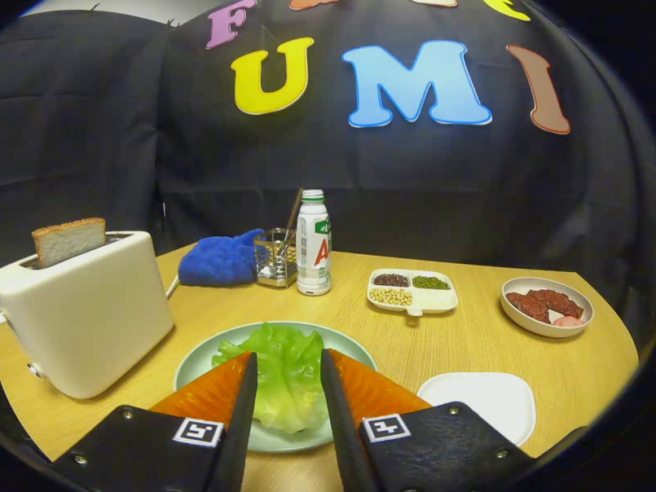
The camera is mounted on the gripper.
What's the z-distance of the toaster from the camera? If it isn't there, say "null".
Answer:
It's roughly 16.7 centimeters from the lens.
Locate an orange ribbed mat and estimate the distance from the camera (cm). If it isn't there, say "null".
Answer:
null
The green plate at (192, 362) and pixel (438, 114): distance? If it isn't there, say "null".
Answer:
Estimated: 71.0 centimeters.
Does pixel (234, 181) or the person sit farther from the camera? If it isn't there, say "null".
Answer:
null
